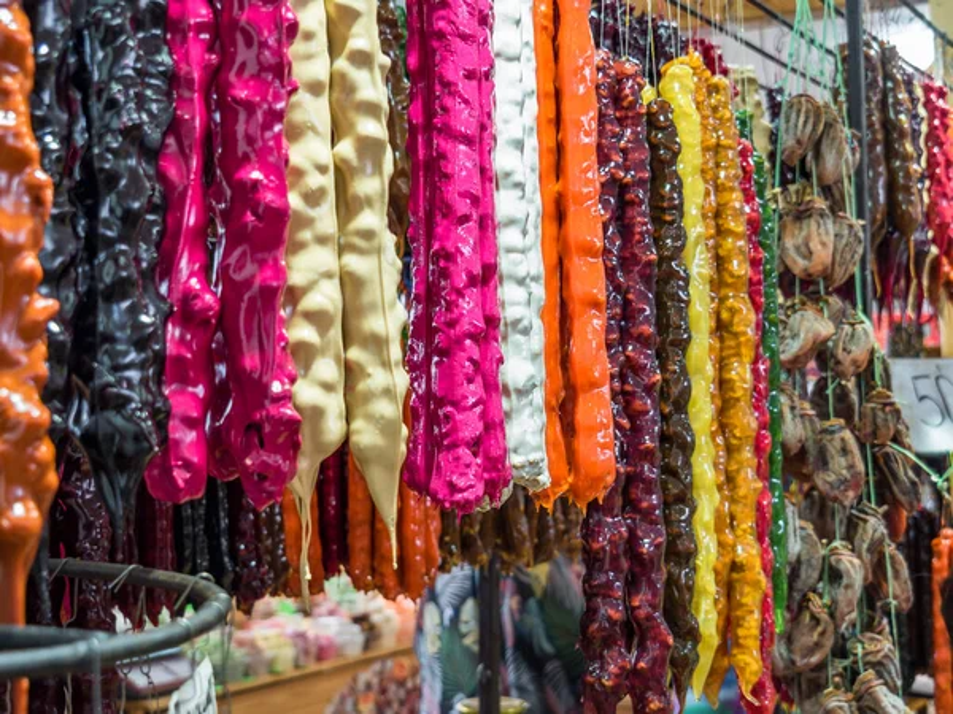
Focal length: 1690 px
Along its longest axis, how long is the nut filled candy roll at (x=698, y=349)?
Estimated 32.7 centimeters.
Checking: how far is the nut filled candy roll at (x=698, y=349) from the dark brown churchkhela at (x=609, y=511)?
The distance is about 11.5 centimeters.
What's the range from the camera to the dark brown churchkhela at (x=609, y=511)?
The dark brown churchkhela at (x=609, y=511) sits about 86.0 centimeters away.
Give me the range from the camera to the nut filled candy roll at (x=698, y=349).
The depth is 92.0 centimeters.
